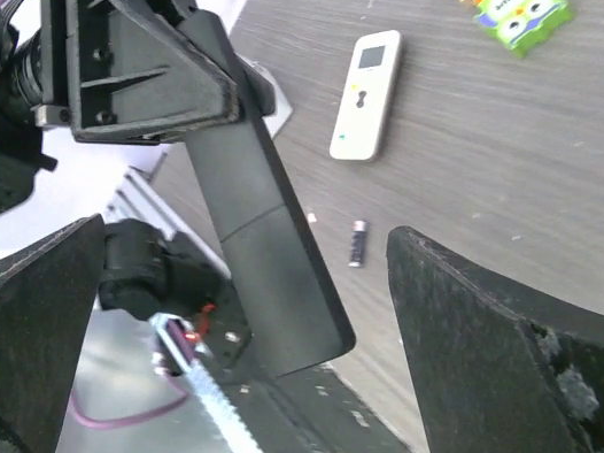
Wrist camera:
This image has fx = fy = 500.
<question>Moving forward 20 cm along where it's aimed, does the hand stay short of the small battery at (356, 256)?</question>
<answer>Nope.</answer>
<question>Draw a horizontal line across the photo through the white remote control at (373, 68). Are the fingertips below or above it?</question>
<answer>Below.</answer>
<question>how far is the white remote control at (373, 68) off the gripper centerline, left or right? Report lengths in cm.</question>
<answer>Right 11.7 cm.</answer>
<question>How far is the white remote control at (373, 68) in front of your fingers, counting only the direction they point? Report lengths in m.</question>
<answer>0.302 m.</answer>
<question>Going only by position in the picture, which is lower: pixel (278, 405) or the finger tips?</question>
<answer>Pixel (278, 405).</answer>
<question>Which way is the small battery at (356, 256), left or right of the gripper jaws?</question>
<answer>Right.</answer>
